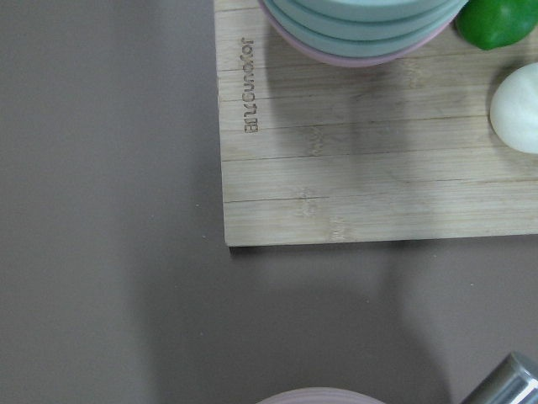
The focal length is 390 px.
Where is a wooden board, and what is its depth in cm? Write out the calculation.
Pixel: (385, 151)
Edges: (219, 123), (487, 113)
Size in the image = sqrt((487 - 219)^2 + (123 - 113)^2) = 268 px
Actual size ≈ 19.4 cm
Depth = focal length * actual size / size in the image = 390 * 19.4 / 268 = 28.2 cm
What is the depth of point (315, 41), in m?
0.217
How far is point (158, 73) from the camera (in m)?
0.307
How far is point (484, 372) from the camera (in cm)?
29.0
